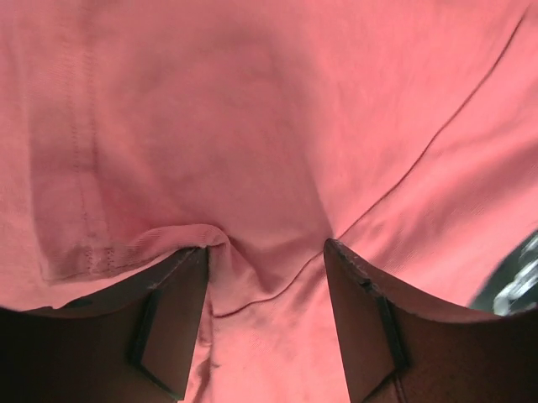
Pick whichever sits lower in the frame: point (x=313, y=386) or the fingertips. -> point (x=313, y=386)
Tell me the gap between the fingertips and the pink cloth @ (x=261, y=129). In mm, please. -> 53 millimeters
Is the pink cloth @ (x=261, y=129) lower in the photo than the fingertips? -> no
